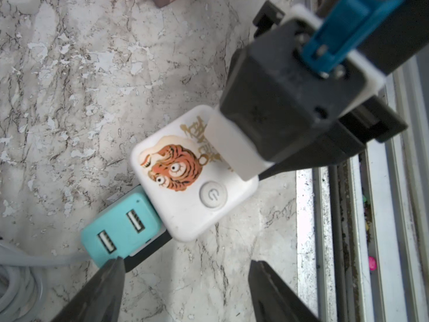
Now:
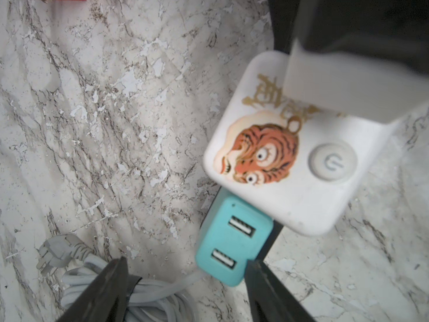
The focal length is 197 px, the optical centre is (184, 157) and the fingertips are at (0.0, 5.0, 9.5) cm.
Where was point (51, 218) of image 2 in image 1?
out of view
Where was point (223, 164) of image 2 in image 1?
[146, 159]
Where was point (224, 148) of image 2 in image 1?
[152, 148]
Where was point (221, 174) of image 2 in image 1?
[140, 165]
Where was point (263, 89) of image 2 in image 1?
[196, 127]
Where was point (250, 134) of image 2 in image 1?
[174, 149]
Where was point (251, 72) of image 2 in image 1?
[195, 111]
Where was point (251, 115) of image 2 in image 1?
[181, 138]
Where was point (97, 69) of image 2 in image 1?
[82, 30]
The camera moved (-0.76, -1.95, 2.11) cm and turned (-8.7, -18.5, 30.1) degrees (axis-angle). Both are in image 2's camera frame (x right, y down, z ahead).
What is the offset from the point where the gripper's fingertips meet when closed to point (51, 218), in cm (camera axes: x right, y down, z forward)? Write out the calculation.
In image 1: out of view, so can't triangulate
Estimated depth ≈ 24.9 cm
Right of the camera ≈ -16.9 cm
Down from the camera ≈ 7.3 cm
Offset = (right, down, depth) − fingertips = (-16.9, 7.3, 24.9) − (0.0, 5.0, 9.5) = (-16.9, 2.3, 15.4) cm
Between the fingers? no
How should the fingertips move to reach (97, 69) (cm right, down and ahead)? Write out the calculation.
In image 1: (82, 30)
Lens distortion: small, but non-square pixels can throw off triangulation
Estimated depth ≈ 22.4 cm
Right of the camera ≈ -9.9 cm
Down from the camera ≈ -9.4 cm
Offset = (right, down, depth) − fingertips = (-9.9, -9.4, 22.4) − (0.0, 5.0, 9.5) = (-9.9, -14.4, 12.9) cm
Between the fingers? no
